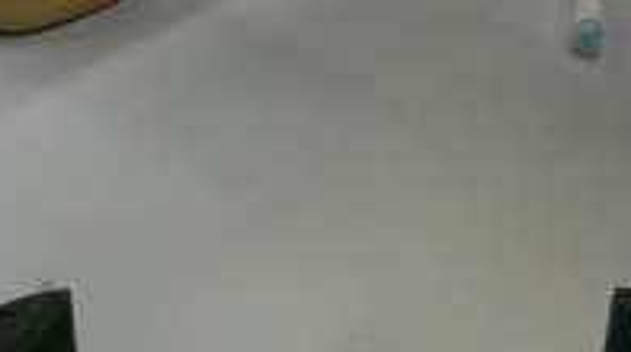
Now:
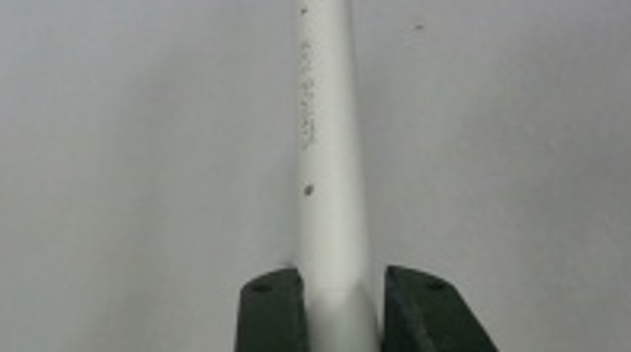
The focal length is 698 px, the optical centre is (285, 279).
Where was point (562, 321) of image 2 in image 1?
out of view
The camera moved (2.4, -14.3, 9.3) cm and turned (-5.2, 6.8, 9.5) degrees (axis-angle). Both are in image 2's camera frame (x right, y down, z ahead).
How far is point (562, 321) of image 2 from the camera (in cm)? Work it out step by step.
Same point in image 1: out of view, so can't triangulate
Depth by eye: about 19.2 cm
